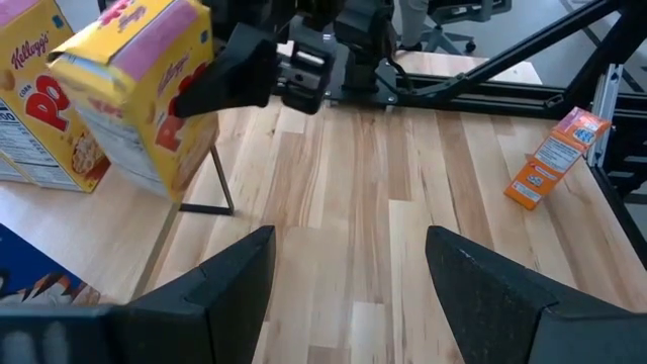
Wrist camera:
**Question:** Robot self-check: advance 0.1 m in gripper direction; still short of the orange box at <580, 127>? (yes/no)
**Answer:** yes

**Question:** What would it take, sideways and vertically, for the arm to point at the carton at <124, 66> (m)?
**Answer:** 0.099 m to the left; 0.056 m up

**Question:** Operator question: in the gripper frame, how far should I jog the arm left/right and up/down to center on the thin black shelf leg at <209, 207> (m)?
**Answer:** 0.163 m to the left; 0.119 m down

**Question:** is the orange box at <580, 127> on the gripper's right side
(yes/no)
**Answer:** yes

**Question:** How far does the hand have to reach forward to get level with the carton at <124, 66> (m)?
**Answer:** ~0.055 m

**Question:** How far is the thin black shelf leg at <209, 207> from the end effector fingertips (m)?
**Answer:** ~0.357 m

